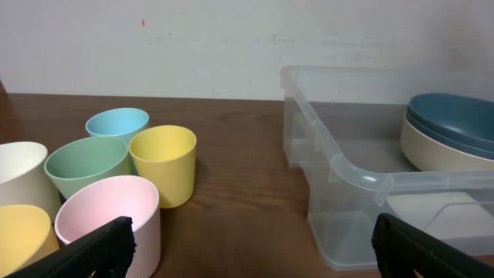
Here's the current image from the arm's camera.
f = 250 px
(1) Can you confirm whether the container @ (x=347, y=101) is to the right of the gripper?
Solution: yes
(2) To put the yellow cup @ (x=162, y=147) at the container @ (x=347, y=101), which way in the frame must it move? Answer with up or down.
Solution: up
(3) What horizontal direction, left or right, takes the container @ (x=347, y=101) to the yellow cup @ (x=162, y=147) in this picture?
Solution: left
(4) If the light blue cup @ (x=119, y=123) stays put, which way does the container @ (x=347, y=101) go to reach it, right or left?
Solution: left
(5) Does a forward move of 0.5m take the gripper's fingertips past the yellow cup @ (x=162, y=147)?
Solution: yes
